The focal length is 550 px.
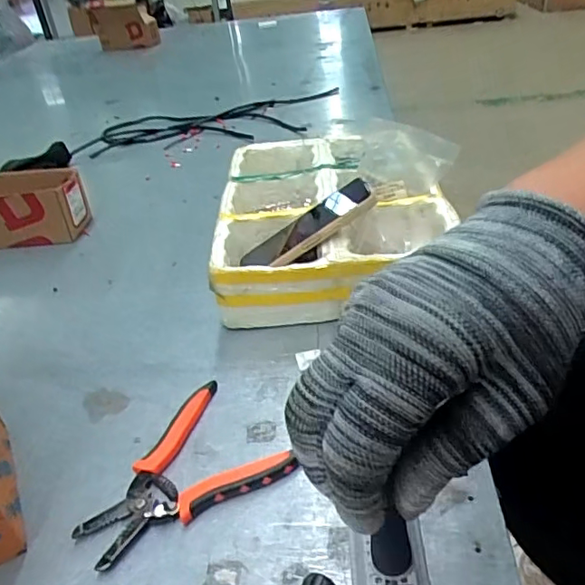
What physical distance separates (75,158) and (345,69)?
2.432 ft

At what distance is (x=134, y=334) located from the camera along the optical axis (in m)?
0.579

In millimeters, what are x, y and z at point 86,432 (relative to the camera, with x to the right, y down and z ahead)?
(-179, 122, 474)

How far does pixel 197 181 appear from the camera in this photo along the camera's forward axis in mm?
887

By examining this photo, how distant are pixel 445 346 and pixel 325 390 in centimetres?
4.4

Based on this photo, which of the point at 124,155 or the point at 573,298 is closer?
the point at 573,298

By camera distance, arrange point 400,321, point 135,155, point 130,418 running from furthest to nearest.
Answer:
point 135,155 → point 130,418 → point 400,321

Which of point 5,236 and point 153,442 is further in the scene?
point 5,236

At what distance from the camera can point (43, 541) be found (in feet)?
1.283

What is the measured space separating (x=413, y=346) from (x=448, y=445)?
0.044 meters

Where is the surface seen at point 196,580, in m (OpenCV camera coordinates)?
(-0.062, 0.188, 0.355)

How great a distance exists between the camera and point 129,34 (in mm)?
1927

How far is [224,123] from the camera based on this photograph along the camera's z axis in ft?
3.682

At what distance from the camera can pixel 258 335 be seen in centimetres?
55.2

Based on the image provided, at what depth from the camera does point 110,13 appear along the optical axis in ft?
6.197

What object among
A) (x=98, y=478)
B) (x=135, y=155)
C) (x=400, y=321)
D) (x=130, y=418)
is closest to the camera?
(x=400, y=321)

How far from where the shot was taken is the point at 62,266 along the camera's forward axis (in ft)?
2.348

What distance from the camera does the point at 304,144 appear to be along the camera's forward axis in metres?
0.779

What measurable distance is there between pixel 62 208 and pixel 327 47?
1.134m

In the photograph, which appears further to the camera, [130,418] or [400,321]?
[130,418]

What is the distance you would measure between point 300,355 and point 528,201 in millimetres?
326

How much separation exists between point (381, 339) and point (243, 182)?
21.72 inches

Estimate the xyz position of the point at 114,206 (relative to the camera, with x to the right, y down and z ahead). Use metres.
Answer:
(-0.282, -0.136, 0.864)
